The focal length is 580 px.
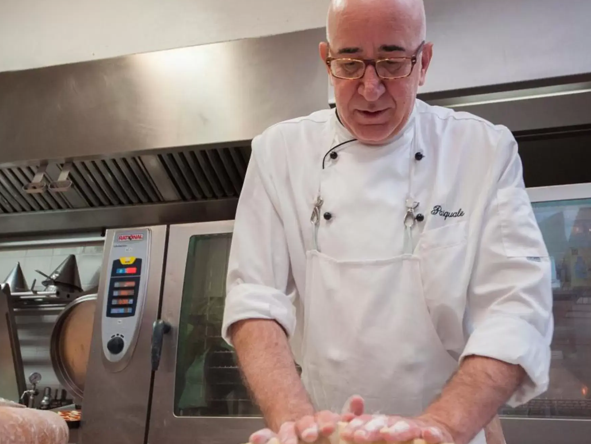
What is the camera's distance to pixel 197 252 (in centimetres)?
210

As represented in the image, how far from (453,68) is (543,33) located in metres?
0.27

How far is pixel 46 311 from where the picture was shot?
276 cm

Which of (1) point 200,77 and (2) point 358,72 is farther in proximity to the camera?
(1) point 200,77

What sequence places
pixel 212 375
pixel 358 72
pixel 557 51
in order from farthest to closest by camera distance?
pixel 212 375, pixel 557 51, pixel 358 72

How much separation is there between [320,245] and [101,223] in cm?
171

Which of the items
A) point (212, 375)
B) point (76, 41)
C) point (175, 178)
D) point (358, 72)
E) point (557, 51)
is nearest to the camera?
point (358, 72)

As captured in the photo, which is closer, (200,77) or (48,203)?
(200,77)

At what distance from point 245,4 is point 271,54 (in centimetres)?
61

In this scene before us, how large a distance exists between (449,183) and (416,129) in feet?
0.52

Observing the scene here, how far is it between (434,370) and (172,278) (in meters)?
1.19

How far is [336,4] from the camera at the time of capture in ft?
3.76

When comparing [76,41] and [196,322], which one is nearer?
[196,322]

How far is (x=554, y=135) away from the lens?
171cm

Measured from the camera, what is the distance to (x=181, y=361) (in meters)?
1.96

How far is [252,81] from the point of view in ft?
6.97

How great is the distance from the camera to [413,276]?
111cm

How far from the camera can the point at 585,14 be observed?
5.29 ft

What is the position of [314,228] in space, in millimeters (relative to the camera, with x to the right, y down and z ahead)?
(40, 13, 1211)

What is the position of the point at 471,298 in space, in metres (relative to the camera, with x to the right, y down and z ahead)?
(0.34, 0.15, 1.11)

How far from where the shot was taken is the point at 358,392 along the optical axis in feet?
3.61

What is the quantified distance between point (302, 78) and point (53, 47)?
1504 millimetres

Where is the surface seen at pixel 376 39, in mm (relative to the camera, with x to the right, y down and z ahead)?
(154, -343, 1091)
